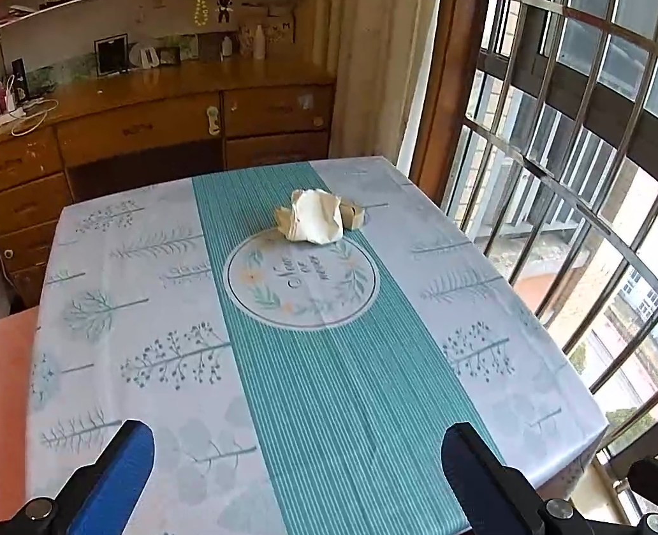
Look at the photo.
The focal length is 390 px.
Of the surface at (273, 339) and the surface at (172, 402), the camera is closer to the surface at (172, 402).
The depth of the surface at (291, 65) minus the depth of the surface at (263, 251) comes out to 26in.
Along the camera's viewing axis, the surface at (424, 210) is 27in out.
